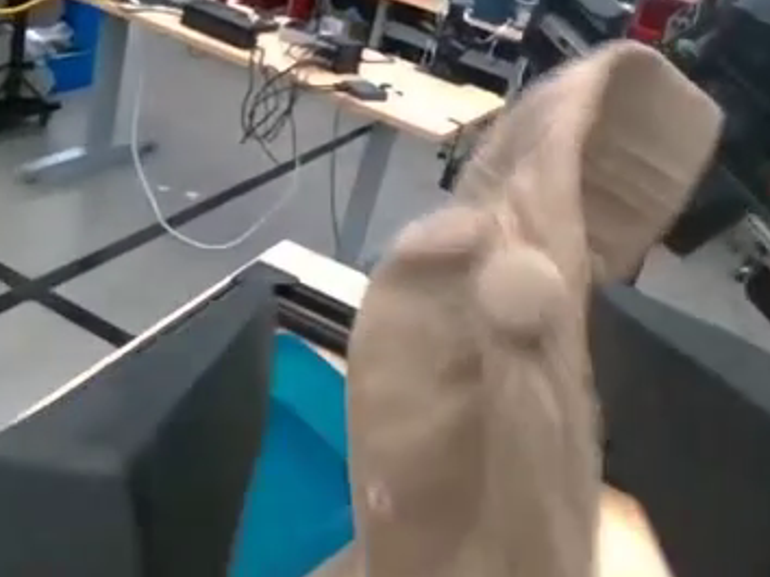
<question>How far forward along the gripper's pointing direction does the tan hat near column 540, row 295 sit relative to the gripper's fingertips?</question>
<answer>19 millimetres.</answer>
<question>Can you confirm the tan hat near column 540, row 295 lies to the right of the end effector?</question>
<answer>Yep.</answer>
